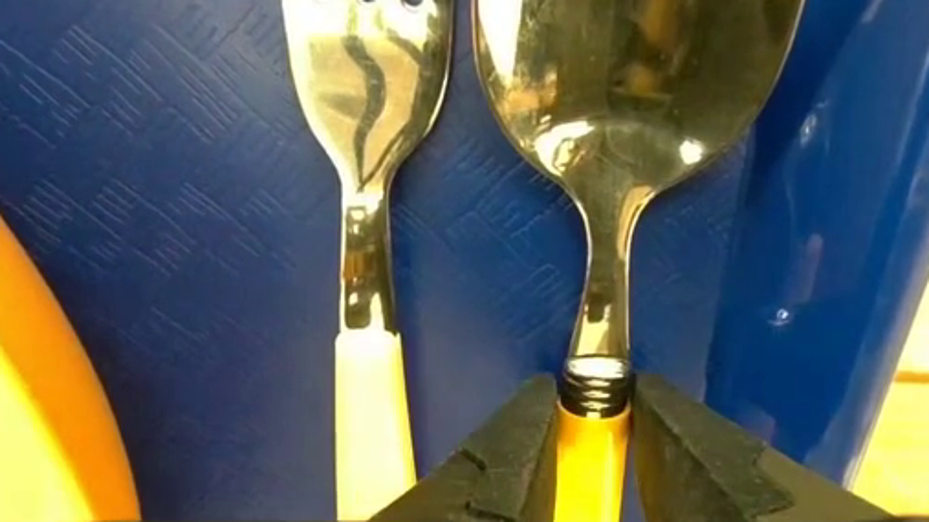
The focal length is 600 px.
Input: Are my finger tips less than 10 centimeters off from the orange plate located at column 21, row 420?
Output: Yes.
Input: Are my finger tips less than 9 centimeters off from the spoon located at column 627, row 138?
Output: Yes.
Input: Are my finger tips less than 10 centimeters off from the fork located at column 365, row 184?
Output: Yes.
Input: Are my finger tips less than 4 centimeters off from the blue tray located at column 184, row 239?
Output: No.
